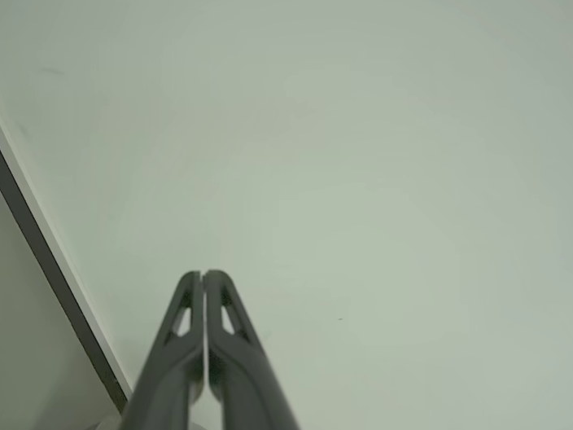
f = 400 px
Depth of the surface at x=279, y=92 from the viewer (cm)? Round it.
roughly 67 centimeters
Quick one: depth of the surface at x=51, y=419 (cm)? Round it.
roughly 68 centimeters
What is the distance between the camera and the surface at x=283, y=322 (cm)? Round it.
roughly 86 centimeters
Okay, the surface at x=457, y=383 versus the surface at x=91, y=33: which one's closer to the camera?
the surface at x=91, y=33
Find the distance between the surface at x=522, y=329 and the camera. Report lengths in cm. Round it.
roughly 91 centimeters
